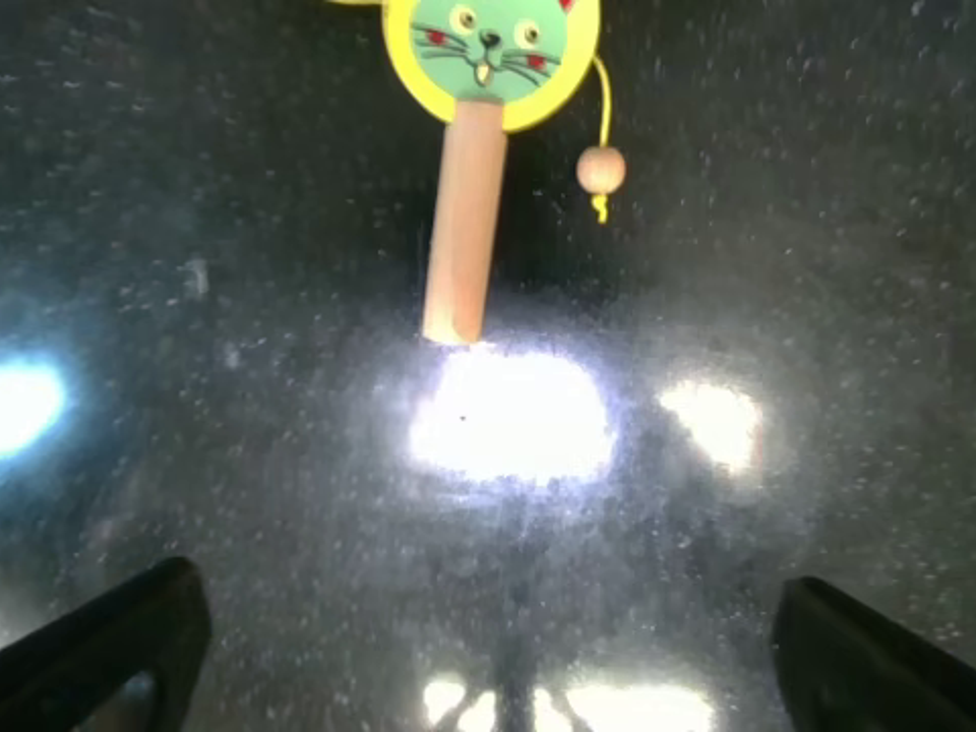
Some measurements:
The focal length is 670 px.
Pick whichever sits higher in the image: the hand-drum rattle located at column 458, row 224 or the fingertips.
The hand-drum rattle located at column 458, row 224
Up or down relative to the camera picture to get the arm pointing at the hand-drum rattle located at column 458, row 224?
Up
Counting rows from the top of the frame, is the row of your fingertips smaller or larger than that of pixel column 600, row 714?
Smaller
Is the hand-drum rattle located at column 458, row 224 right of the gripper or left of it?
Left
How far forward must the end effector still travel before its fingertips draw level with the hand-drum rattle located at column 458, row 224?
7.5 cm
